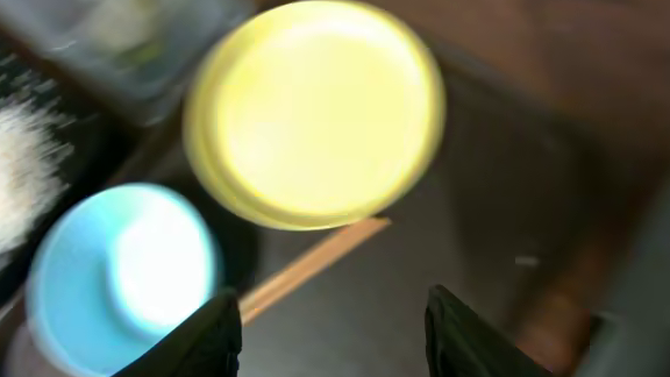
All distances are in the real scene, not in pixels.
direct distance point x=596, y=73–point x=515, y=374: 31 cm
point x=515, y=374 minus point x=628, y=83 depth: -23 cm
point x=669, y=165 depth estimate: 27 cm
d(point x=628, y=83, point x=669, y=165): 7 cm
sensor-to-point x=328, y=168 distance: 29 cm
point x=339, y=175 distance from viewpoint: 29 cm
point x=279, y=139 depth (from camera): 30 cm
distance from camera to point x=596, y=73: 29 cm
